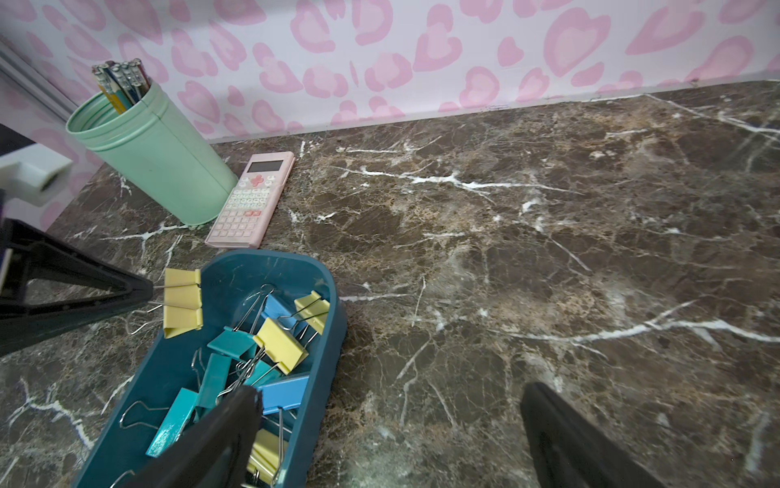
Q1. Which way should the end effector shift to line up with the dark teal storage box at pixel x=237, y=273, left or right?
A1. left

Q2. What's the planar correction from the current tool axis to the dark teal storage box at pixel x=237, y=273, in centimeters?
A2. left: 16.7 cm and down: 7.3 cm

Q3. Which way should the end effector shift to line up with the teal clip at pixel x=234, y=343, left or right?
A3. left

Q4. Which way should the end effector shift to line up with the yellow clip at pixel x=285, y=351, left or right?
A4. left

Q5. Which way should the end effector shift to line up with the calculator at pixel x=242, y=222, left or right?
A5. left

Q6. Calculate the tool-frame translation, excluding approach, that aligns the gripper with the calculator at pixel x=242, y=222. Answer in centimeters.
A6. left: 20.3 cm and down: 5.5 cm

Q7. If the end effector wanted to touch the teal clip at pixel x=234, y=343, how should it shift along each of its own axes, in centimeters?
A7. left: 16.0 cm, down: 12.4 cm and forward: 14.8 cm

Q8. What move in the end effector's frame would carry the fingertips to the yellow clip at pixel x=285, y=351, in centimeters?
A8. left: 9.9 cm, down: 11.7 cm and forward: 13.1 cm

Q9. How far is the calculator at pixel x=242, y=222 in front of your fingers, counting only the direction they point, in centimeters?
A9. 28.7 cm

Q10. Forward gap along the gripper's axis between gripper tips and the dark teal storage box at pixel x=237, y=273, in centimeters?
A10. 19.3 cm

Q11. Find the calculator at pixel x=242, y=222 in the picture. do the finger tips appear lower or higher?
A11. lower

